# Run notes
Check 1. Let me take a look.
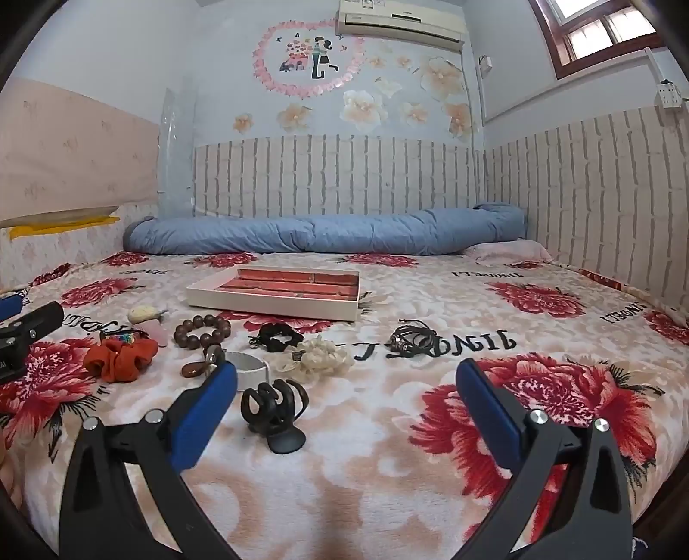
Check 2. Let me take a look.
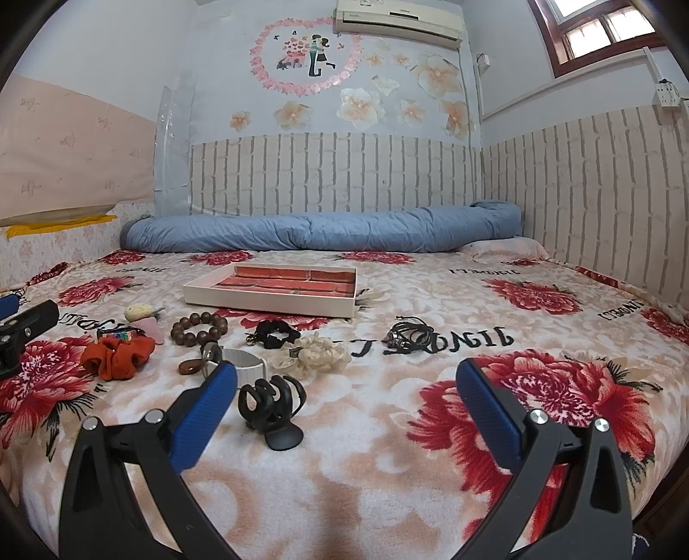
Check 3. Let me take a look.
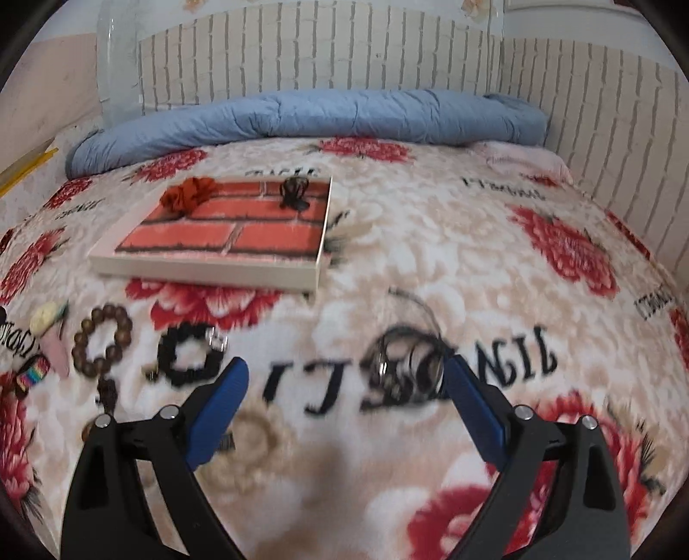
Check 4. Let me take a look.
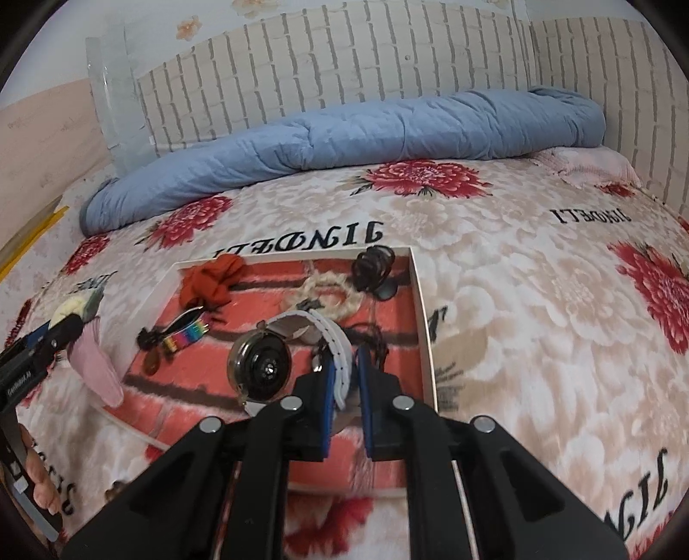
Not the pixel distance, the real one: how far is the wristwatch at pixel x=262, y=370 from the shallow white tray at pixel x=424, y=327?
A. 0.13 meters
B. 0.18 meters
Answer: A.
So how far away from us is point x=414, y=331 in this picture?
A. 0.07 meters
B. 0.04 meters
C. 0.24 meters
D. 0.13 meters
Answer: C.
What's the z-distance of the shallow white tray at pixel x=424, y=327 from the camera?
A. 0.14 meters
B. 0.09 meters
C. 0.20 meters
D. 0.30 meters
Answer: C.
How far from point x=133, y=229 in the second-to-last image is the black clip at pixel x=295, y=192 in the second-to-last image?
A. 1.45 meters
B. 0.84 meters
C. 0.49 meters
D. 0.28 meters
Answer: D.
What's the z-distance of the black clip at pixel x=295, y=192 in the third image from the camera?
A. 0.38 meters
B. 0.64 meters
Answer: A.
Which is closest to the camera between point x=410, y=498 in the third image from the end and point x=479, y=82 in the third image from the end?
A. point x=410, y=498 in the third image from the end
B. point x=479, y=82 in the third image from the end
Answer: A.
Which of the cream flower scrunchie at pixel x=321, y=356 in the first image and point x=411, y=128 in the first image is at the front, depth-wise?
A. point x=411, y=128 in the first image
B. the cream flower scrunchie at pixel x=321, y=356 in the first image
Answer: B.
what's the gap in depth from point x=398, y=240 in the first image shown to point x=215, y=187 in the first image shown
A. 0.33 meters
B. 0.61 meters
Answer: A.
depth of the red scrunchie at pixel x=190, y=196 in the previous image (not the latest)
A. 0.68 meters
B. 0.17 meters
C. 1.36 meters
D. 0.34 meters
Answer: D.
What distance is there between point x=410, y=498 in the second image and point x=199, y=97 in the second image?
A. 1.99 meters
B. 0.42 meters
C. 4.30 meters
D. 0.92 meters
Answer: A.
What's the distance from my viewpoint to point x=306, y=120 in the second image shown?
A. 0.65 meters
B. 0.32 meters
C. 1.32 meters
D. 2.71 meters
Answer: C.
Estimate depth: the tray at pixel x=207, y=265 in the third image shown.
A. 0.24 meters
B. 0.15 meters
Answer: A.
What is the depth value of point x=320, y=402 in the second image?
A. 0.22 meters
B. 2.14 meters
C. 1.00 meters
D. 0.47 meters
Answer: A.
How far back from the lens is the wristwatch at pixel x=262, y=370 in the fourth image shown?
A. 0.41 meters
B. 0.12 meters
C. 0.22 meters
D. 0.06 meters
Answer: B.
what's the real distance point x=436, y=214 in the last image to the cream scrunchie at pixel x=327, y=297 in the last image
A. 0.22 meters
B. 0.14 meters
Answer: A.
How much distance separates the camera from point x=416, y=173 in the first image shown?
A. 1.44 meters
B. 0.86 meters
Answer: A.
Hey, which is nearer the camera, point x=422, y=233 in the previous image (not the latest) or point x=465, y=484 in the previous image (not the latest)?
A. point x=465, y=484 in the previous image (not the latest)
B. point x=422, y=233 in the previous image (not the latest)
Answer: A.
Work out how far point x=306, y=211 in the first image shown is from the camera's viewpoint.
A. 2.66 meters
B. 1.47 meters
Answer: B.
